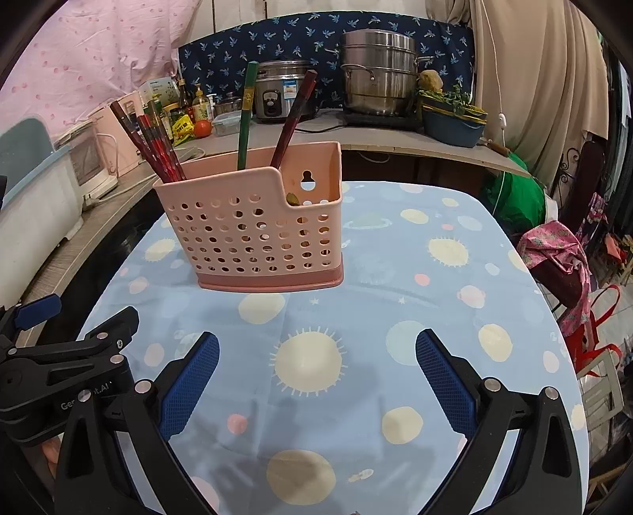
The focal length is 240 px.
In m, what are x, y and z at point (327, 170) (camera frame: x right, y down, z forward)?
(0.010, -0.100, 0.242)

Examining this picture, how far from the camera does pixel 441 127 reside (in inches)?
24.02

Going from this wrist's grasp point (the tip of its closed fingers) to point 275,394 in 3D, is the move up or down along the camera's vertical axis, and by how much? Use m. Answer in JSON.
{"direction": "down", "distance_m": 0.076}

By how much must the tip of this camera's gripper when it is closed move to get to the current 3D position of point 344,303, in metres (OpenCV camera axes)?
(0.027, 0.003, 0.131)

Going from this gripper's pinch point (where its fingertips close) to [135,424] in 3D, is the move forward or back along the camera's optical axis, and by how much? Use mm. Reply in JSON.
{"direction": "back", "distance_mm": 84}

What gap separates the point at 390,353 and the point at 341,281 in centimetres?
10.3

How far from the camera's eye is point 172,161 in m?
0.220

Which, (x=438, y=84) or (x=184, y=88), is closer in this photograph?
(x=438, y=84)

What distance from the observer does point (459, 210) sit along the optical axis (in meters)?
0.392

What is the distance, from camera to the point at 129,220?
521 mm

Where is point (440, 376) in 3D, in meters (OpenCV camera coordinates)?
(0.049, 0.045, 0.084)

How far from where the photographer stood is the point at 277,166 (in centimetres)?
18.4

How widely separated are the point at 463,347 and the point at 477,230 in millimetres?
231

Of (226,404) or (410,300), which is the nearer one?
(226,404)

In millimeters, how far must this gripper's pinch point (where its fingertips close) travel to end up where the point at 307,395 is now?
98

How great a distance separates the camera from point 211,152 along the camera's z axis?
61.7cm

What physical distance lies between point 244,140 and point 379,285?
0.206 meters

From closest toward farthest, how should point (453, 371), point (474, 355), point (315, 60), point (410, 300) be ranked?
point (453, 371)
point (474, 355)
point (410, 300)
point (315, 60)

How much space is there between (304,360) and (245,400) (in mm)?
68

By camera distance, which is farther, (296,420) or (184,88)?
(184,88)

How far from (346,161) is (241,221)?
1.888ft

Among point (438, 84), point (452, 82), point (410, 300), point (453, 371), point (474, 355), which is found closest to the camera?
point (453, 371)

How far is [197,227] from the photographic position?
22.5cm

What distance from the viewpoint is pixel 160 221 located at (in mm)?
427

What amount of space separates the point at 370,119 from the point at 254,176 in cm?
70.5

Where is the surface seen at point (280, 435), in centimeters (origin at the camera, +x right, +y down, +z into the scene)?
(-3.1, 13.9, 16.6)

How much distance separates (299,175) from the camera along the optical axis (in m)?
0.248
